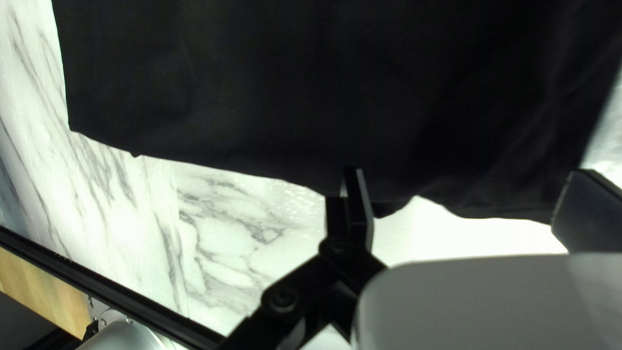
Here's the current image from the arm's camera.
> Can you tell how far the surface at x=210, y=257 is from the camera (m)?
0.297
> Is the black t-shirt located at x=259, y=84 in excess of 0.1 m from the lens?
Yes.
> Estimate the distance between the camera and the surface at x=289, y=82. (Unit: m)
0.191
> What depth would a depth sensor at the camera report for the surface at x=91, y=85 (m)?
0.259
> In this photo, does the surface at x=533, y=110 lie less than 0.09 m from the point the shot was taken from?
No.
